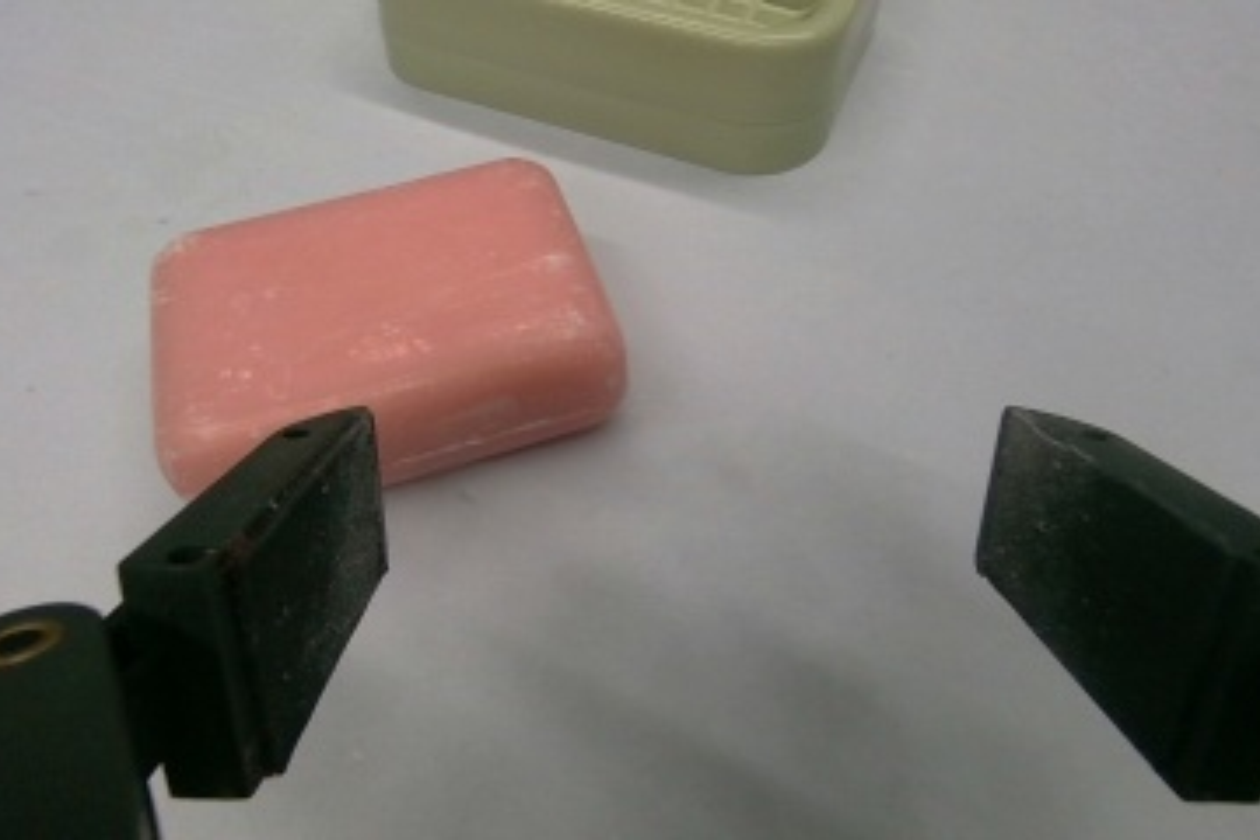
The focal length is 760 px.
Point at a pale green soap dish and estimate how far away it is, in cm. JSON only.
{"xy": [705, 78], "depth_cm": 16.7}
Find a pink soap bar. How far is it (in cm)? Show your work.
Pixel: (404, 302)
Edge pixels: (154, 390), (601, 286)
Span in the image = sqrt((601 - 154)^2 + (390 - 286)^2) = 459 px
True span ≈ 7.4 cm
Distance = focal length * true span / span in the image = 760 * 7.4 / 459 = 12.3 cm
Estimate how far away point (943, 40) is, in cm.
21.1
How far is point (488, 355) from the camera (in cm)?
12.2
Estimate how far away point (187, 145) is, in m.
0.192
